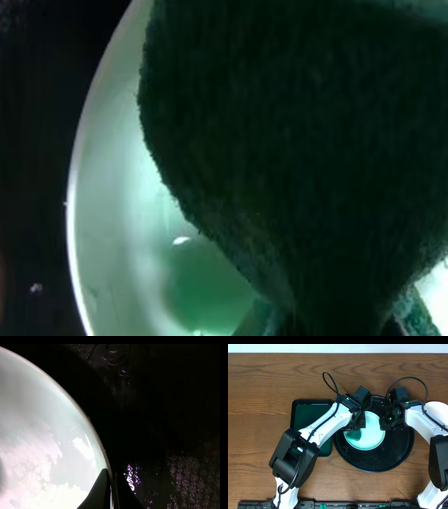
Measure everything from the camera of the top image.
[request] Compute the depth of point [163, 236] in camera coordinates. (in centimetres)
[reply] About 14.0 cm.
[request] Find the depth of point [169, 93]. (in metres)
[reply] About 0.084 m.
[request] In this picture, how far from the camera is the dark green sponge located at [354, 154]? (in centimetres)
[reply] About 7.4 cm.
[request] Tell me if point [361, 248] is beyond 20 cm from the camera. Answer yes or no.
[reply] No.
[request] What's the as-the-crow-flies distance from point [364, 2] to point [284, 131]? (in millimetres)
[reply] About 20 mm.
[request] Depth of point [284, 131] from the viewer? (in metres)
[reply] About 0.076 m.
